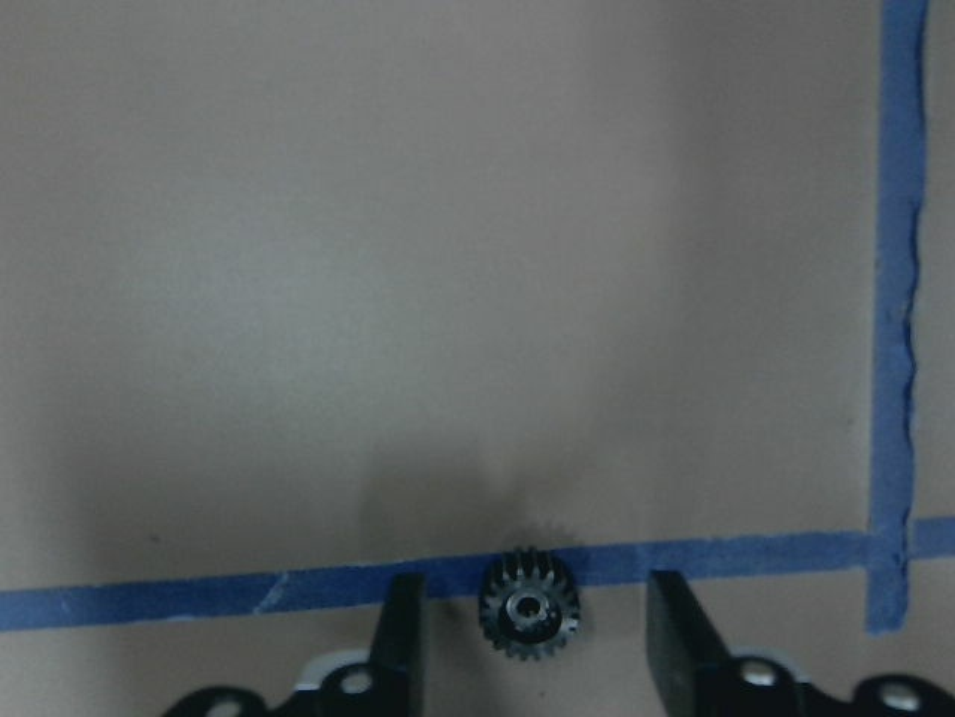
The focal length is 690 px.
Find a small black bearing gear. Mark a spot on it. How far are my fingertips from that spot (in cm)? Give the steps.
Where the fingertips would meet: pixel (535, 609), depth ≈ 16.0 cm
Small black bearing gear: pixel (528, 608), depth ≈ 15.3 cm
Ahead = object depth - fingertip depth = 15.3 - 16.0 = -0.7 cm
Right of the fingertips ≈ -0.2 cm
Down from the fingertips ≈ -0.3 cm
Straight-line distance = sqrt(ahead^2 + right^2 + down^2) = sqrt((-0.7)^2 + (-0.2)^2 + (-0.3)^2) = 0.8 cm
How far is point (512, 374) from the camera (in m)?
0.148
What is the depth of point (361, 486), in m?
0.153
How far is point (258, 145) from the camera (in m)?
0.140
